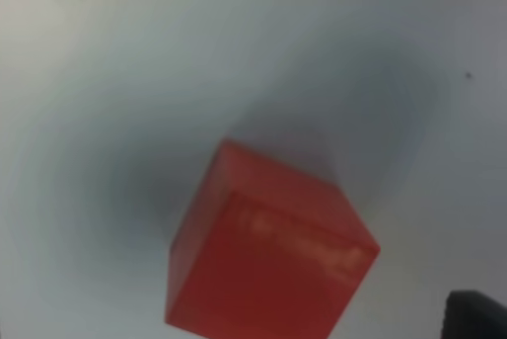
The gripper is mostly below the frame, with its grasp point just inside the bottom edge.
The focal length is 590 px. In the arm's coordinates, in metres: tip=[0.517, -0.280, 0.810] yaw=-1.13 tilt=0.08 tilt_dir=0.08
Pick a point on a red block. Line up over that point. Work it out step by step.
Red block: at (270, 259)
Going straight down, the gripper lands at: (205, 283)
Gap right in the picture: about 0.015 m
Gap up in the picture: about 0.006 m
Picture right, in the arm's axes = (cos(yaw), sin(yaw)) = (cos(-1.13), sin(-1.13)) = (0.427, -0.904)
Picture up, in the arm's axes = (-sin(yaw), cos(yaw)) = (0.904, 0.427)
Move = gap right * picture right + gap up * picture up = 0.015 * (0.427, -0.904) + 0.006 * (0.904, 0.427) = (0.012, -0.011) m
Goal = tip + move = (0.517, -0.280) + (0.012, -0.011) = (0.529, -0.291) m
Length of the move = sqrt(0.012^2 + (-0.011)^2) = 0.016 m
Lined up to begin with (within 0.02 m)? 0.016 < 0.02, so yes
